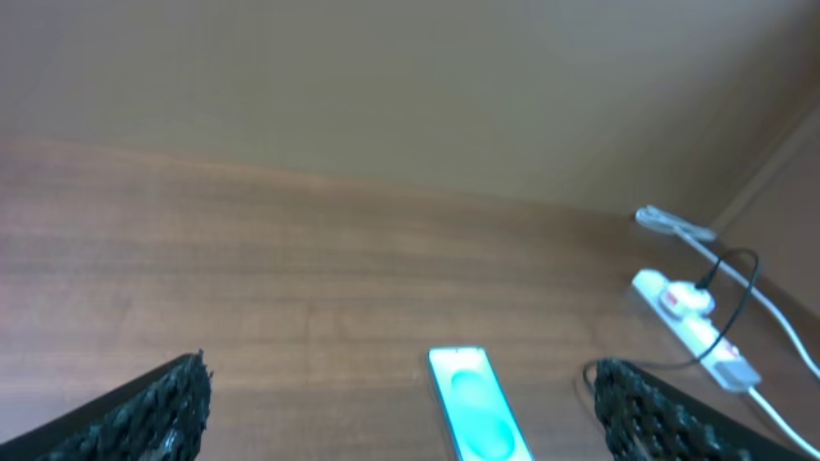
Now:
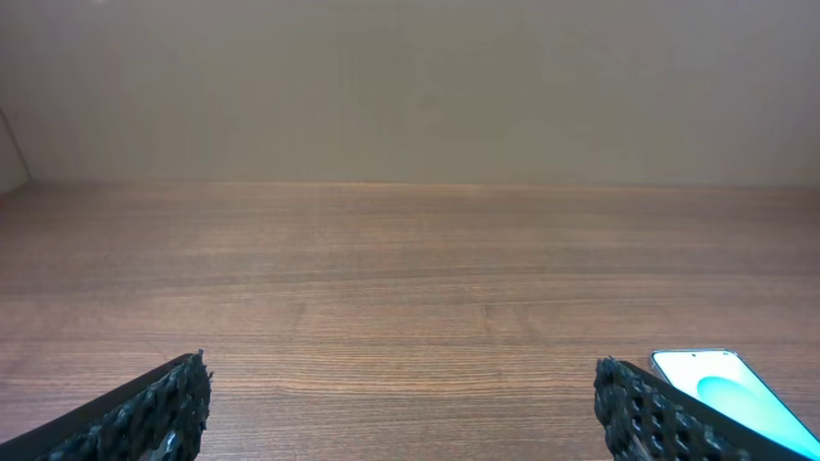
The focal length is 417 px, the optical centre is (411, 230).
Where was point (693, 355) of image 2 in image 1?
[456, 351]
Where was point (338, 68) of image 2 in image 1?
[188, 43]
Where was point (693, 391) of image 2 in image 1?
[448, 381]
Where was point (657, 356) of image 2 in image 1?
[431, 352]
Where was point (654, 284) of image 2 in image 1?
[448, 290]
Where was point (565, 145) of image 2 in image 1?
[406, 153]
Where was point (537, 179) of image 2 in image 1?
[379, 179]
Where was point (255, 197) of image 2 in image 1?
[78, 165]
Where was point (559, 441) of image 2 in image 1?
[344, 423]
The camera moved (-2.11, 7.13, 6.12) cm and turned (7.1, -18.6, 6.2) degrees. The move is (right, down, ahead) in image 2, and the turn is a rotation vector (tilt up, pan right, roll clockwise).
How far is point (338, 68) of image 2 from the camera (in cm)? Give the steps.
In image 1: (188, 43)
Lens distortion: small
With the camera's turn undone = (188, 43) rotated by (-7.1, 18.6, -6.2) degrees = (333, 133)
Shift in y = 133 - 68 = 65 px
Pixels from centre = 133 - 230 = -97 px
Depth = (focal length * move down - pixels from centre * move ahead) / shift = (417 * 7.13 - (-97) * 6.12) / 65 = (2973.21 - (-593.64)) / 65 = 3566.85 / 65 = 54.9 cm
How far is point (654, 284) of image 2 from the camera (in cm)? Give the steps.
In image 1: (448, 290)
Lens distortion: small
With the camera's turn undone = (448, 290) rotated by (-7.1, 18.6, -6.2) degrees = (607, 340)
Shift in y = 340 - 284 = 56 px
Pixels from centre = 340 - 230 = 110 px
Depth = (focal length * move down - pixels from centre * move ahead) / shift = (417 * 7.13 - 110 * 6.12) / 56 = (2973.21 - 673.2) / 56 = 2300.01 / 56 = 41.1 cm
